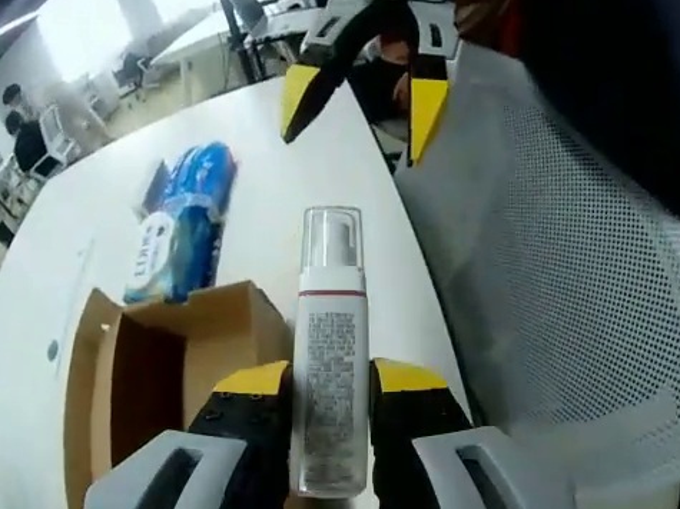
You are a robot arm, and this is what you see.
The white pump bottle at (329, 371) has a depth from the camera of 102 millimeters.
The z-distance from the camera to the white table at (325, 179) is 429 millimeters.
In camera coordinates, the box at (152, 379) has a depth of 251 millimeters.
